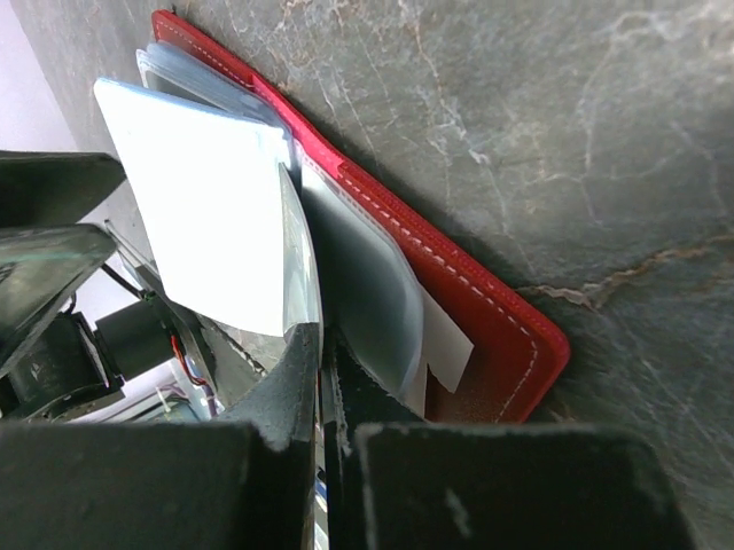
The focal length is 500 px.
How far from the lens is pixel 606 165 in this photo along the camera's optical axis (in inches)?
2.60

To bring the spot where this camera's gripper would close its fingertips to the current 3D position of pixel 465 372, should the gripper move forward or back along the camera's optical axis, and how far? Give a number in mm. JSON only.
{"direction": "back", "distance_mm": 47}

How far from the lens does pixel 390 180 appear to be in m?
0.10

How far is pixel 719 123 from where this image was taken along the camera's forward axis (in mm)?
54

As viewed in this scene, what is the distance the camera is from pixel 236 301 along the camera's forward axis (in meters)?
0.19

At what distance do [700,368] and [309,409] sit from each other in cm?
5.7

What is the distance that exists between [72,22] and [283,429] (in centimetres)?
32.1

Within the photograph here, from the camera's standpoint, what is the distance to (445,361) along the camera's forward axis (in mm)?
104

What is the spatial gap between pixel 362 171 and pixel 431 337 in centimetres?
3.8

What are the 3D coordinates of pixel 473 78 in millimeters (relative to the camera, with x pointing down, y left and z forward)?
(-30, -16, 76)

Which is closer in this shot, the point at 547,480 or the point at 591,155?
the point at 547,480

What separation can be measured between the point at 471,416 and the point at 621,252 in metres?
0.05

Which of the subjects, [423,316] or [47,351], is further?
[47,351]

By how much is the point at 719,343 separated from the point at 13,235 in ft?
0.65

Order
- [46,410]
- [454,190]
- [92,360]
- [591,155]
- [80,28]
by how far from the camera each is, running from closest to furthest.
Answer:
[591,155], [454,190], [80,28], [46,410], [92,360]

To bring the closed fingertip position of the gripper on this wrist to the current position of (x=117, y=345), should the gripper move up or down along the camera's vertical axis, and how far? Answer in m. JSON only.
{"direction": "down", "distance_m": 0.044}

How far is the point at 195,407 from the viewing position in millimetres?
732

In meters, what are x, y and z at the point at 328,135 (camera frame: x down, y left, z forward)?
(-0.032, 0.009, 0.114)

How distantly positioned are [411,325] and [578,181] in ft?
0.15

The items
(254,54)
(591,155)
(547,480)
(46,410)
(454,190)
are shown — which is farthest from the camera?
(46,410)

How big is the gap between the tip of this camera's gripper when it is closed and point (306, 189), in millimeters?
46

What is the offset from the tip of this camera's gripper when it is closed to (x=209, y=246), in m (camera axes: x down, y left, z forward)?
(-0.027, 0.041, 0.021)

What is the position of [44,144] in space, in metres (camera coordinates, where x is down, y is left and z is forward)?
(-0.167, 0.414, 0.600)

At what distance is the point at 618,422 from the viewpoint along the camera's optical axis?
0.273 ft

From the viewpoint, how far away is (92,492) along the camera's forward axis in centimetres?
3.0

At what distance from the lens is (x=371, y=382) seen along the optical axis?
0.321 feet
